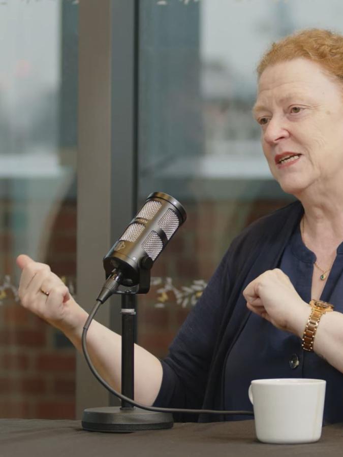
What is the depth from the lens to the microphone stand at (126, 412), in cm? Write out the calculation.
Edge pixels: (121, 295), (161, 429)
Actual span parallel to the image plane ≈ 19.4 cm
Span in pixels = sqrt((161 - 121)^2 + (429 - 295)^2) = 140 px
Focal length ≈ 2680 px
Distance = focal length * actual span / span in pixels = 2680 * 19.4 / 140 = 371.4 cm
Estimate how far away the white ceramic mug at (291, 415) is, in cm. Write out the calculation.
Edge pixels: (248, 393), (325, 393)
Actual span parallel to the image plane ≈ 10.3 cm
Span in pixels = 325 - 248 = 77 px
Distance = focal length * actual span / span in pixels = 2680 * 10.3 / 77 = 358.5 cm
